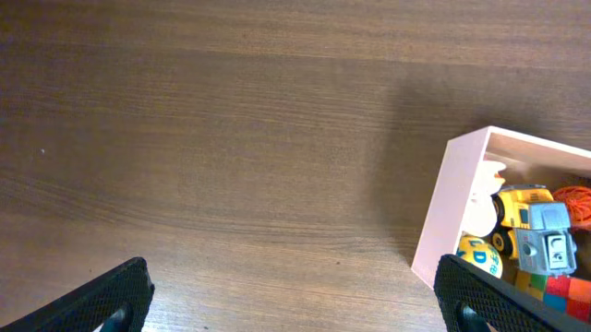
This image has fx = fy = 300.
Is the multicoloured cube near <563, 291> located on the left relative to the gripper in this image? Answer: no
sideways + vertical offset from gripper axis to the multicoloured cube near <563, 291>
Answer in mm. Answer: 306 right; 207 down
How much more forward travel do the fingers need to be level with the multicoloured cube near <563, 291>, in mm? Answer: 173
